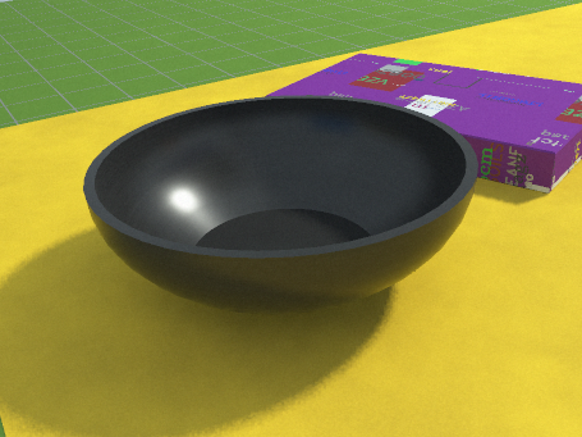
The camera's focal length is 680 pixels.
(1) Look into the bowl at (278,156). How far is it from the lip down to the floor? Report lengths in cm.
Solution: about 4.3 centimetres
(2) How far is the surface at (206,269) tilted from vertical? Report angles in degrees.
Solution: about 6°
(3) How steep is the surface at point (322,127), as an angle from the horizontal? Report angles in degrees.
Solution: about 69°
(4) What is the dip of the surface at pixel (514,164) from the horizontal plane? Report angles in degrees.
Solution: about 90°
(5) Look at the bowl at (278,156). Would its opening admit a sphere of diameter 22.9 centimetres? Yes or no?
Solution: no
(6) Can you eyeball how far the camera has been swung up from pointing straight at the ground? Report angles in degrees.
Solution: about 62°
